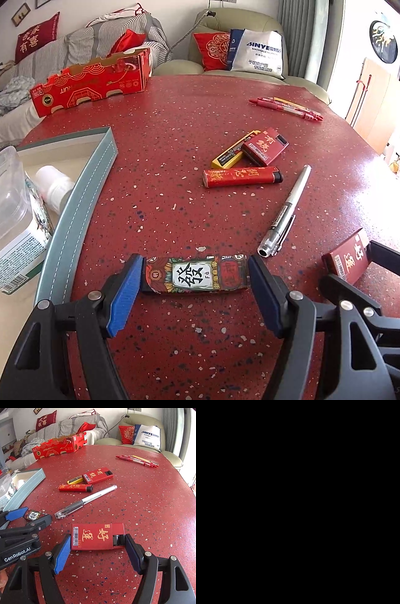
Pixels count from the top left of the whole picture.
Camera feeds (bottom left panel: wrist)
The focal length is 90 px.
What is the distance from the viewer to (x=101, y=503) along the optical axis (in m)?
0.17

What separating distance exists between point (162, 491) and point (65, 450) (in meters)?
0.47

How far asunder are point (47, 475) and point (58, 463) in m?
0.10

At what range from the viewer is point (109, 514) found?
15.0cm

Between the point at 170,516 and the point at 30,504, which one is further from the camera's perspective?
the point at 30,504

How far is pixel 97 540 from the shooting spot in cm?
10.6

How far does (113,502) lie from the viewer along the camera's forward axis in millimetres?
167

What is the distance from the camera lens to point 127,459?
29.7 centimetres

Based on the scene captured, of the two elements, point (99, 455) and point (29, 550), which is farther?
point (99, 455)

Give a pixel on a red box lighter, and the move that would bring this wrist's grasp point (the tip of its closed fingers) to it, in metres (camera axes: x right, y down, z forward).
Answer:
(97,538), offset (-0.002, -0.005, -0.020)

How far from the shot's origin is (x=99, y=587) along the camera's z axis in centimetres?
7.9

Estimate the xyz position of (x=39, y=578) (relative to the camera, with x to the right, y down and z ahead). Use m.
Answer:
(-0.085, 0.101, 0.082)

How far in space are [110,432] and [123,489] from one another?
1.57 metres

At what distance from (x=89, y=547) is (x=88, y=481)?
0.14 m

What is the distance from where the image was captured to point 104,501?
0.17 m

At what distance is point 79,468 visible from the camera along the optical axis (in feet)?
0.88

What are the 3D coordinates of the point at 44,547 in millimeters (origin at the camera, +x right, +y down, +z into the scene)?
(-83, 62, 116)

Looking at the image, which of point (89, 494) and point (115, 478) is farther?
point (115, 478)
